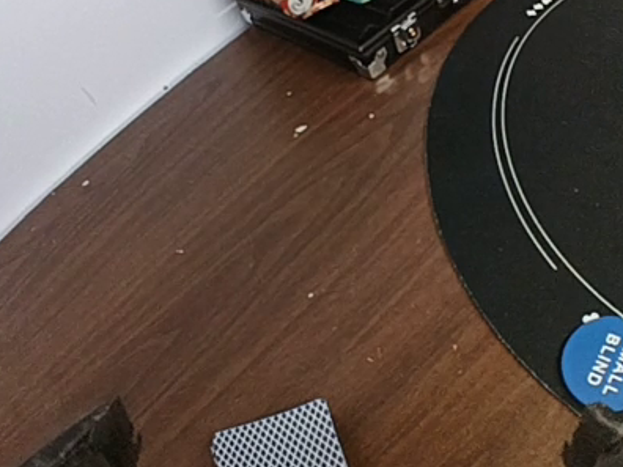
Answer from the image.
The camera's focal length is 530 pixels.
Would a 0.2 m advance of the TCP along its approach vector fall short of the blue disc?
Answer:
no
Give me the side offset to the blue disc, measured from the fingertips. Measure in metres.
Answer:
0.124 to the right
